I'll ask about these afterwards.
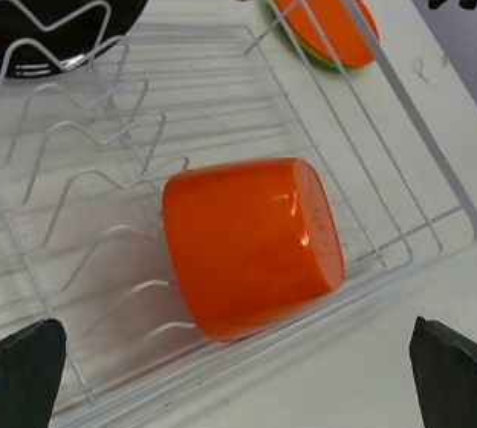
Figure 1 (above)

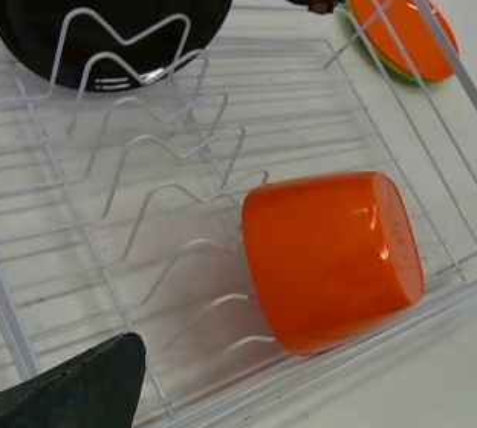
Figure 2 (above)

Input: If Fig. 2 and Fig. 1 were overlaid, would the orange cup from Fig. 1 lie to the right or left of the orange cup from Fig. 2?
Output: Left
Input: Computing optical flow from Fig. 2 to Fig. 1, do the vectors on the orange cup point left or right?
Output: Left
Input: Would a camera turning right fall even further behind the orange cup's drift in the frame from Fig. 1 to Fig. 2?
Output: No
